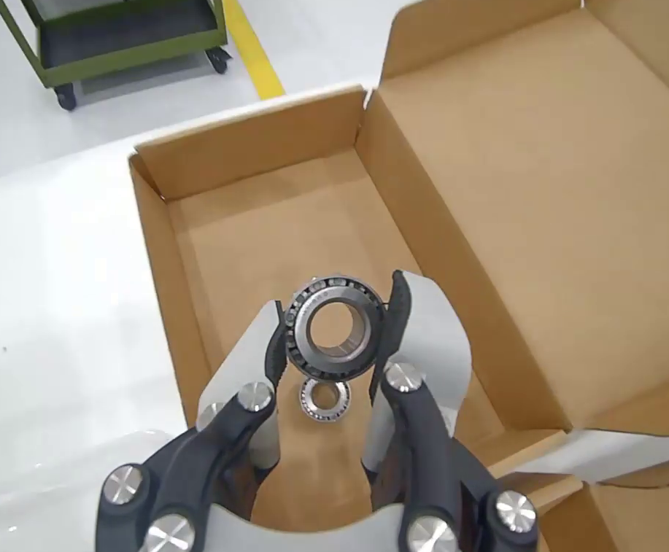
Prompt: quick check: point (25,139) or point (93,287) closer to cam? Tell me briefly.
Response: Point (93,287) is closest.

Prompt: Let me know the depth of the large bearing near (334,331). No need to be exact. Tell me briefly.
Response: The large bearing near (334,331) sits about 284 mm away.

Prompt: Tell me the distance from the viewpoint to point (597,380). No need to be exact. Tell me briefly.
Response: The depth is 207 mm.

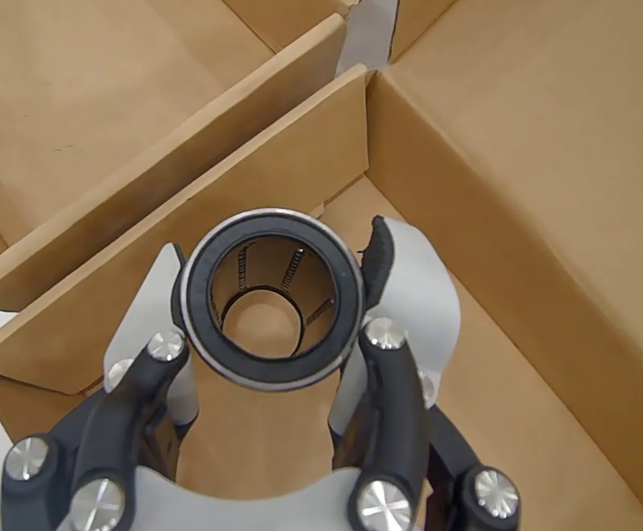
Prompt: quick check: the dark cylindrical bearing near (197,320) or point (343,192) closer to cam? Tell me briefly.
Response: The dark cylindrical bearing near (197,320) is closest.

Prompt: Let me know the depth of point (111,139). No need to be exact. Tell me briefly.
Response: Point (111,139) sits about 209 mm away.

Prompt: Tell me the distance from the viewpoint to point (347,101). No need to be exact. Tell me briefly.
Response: The depth is 166 mm.

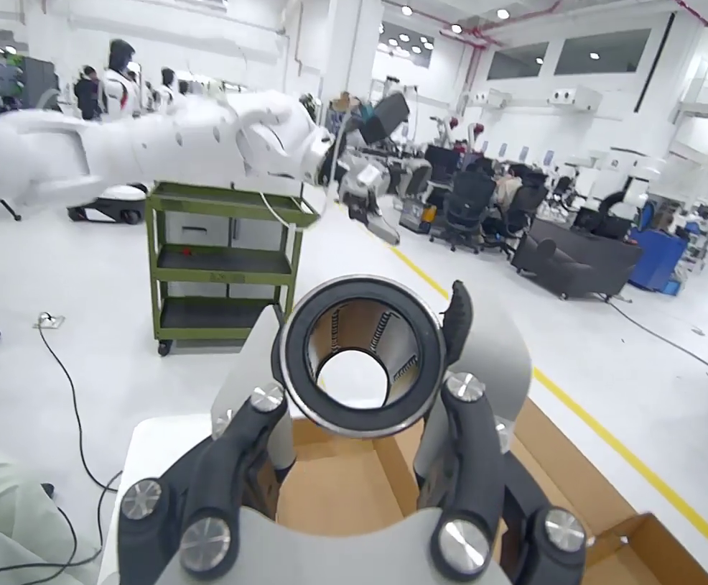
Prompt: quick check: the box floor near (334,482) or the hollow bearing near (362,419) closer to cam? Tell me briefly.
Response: The hollow bearing is closest.

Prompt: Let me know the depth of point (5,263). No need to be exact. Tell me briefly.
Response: Point (5,263) sits about 2071 mm away.

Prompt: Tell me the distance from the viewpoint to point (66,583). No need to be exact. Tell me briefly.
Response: The depth is 602 mm.

